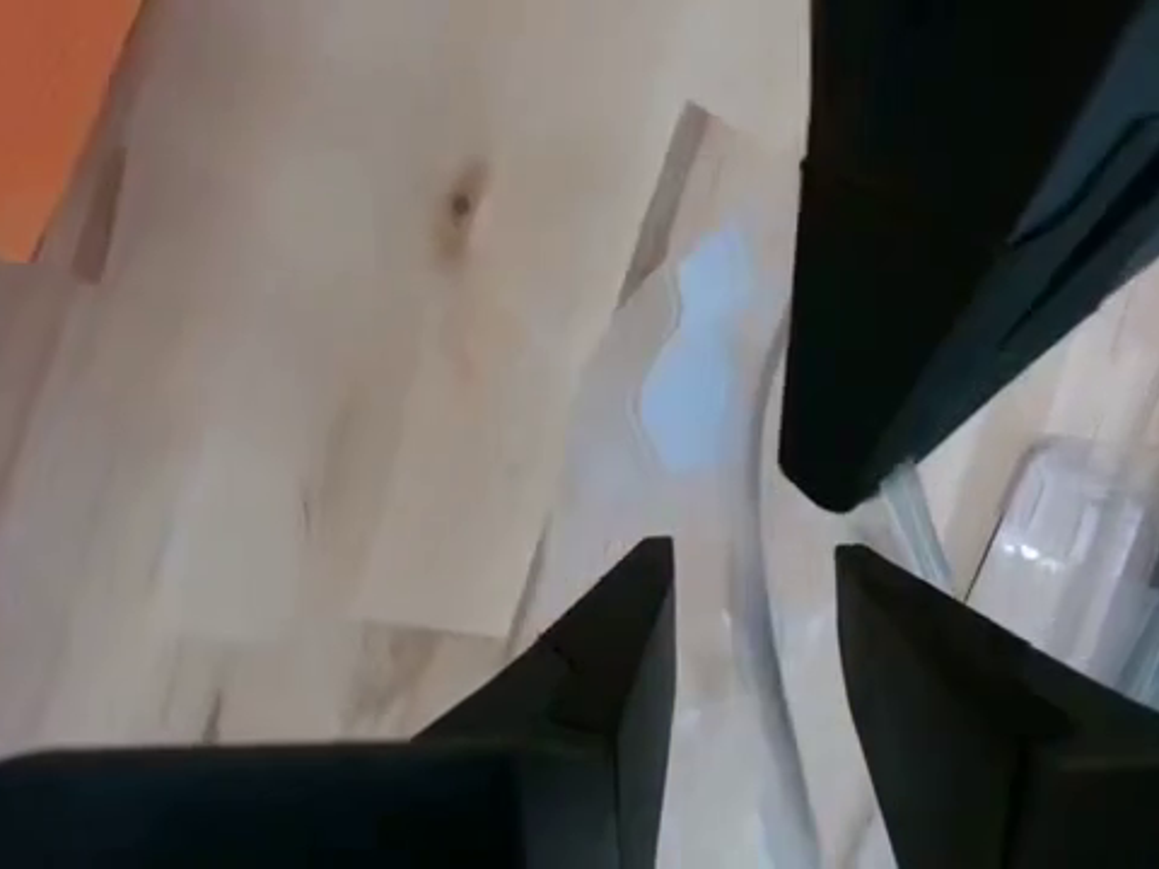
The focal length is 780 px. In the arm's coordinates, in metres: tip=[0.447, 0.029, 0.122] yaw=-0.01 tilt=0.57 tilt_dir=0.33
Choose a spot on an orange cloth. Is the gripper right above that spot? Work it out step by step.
Orange cloth: pixel (13, 59)
Where the gripper would land: (492, 438)
Error right in the image ≈ -0.088 m
Error up in the image ≈ 0.078 m
Image right, in the arm's axes = (cos(yaw), sin(yaw)) = (cos(-0.01), sin(-0.01)) = (1.000, -0.010)
Image up, in the arm's axes = (-sin(yaw), cos(yaw)) = (0.010, 1.000)
Move = error right × image right + error up × image up = -0.088 × (1.000, -0.010) + 0.078 × (0.010, 1.000) = (-0.087, 0.079) m
Target = tip + move = (0.447, 0.029) + (-0.087, 0.079) = (0.360, 0.108) m
Distance to move = √((-0.087)² + 0.079²) = 0.118 m
Lined up (within 0.02 m)? 0.118 ≥ 0.02, so no
